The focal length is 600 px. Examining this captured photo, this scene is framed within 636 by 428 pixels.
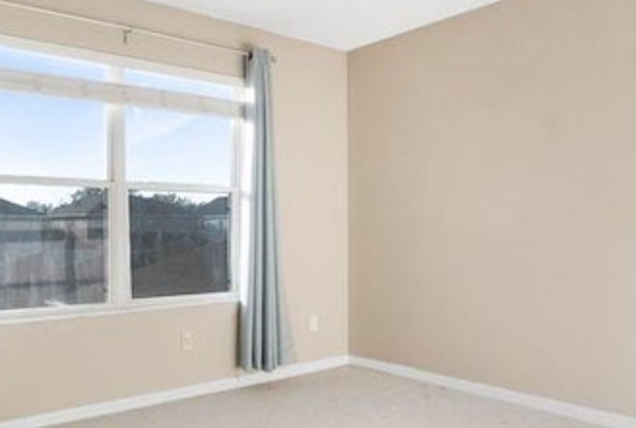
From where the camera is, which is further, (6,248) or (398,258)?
(398,258)

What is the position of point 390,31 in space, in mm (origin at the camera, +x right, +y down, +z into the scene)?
(505, -1349, 4601)

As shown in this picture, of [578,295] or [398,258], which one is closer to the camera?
[578,295]

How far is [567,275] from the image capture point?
151 inches

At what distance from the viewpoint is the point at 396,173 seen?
469cm

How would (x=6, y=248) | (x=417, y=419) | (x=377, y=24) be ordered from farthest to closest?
1. (x=377, y=24)
2. (x=417, y=419)
3. (x=6, y=248)

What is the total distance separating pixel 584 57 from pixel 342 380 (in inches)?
100

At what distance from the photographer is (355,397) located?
13.1 feet

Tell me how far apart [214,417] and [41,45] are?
92.3 inches

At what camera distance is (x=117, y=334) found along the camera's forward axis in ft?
11.3

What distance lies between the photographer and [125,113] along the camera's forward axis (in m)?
3.53

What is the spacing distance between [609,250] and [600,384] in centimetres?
75

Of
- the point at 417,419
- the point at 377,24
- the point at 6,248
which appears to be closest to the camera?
the point at 6,248

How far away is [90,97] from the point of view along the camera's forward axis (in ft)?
11.0

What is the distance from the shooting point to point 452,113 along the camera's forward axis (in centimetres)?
438

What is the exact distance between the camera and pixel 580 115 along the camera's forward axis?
3780mm

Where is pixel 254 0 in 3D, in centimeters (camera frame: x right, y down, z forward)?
(-41, -136, 379)

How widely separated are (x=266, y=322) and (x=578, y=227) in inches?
77.0

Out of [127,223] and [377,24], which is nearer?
[127,223]

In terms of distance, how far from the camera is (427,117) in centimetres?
452

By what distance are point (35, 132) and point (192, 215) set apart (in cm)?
120

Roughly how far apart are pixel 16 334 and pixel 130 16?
6.61ft

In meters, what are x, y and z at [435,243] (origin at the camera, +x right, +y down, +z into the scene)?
(0.79, 0.20, 4.48)
